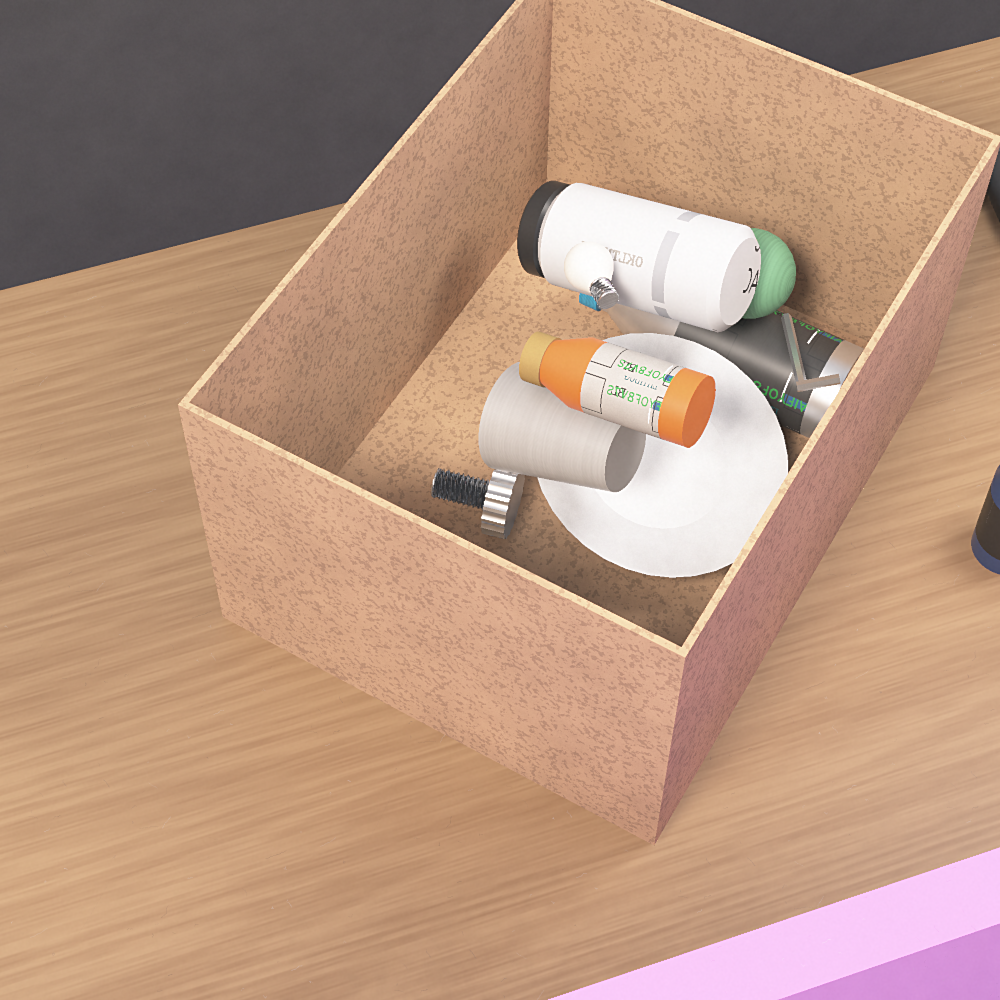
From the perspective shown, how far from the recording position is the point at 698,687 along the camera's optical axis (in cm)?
106.5

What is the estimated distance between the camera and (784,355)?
1284 mm

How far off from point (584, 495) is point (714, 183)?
9.45 inches

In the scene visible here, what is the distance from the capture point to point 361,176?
1.782 m

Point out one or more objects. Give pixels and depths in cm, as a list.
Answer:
- hex key (798,363): 126.2 cm
- jar (645,252): 121.5 cm

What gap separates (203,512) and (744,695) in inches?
13.44

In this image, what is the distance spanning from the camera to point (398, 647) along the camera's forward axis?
1152 millimetres

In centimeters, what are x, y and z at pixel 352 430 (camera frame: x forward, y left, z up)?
(130.0, 9.4, 4.4)

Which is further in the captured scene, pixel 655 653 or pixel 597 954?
pixel 597 954

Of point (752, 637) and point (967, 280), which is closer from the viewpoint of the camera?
point (752, 637)

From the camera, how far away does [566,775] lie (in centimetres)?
116.2

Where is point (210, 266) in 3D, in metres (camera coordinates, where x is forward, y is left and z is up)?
(1.410, 0.200, 0.162)

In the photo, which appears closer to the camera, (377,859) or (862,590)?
(377,859)

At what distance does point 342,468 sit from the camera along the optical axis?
4.306 feet

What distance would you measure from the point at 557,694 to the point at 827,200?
1.302 ft

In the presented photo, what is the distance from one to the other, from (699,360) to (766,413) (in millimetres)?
54

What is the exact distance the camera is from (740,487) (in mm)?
1270

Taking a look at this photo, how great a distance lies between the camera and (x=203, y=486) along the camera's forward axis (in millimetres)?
1129
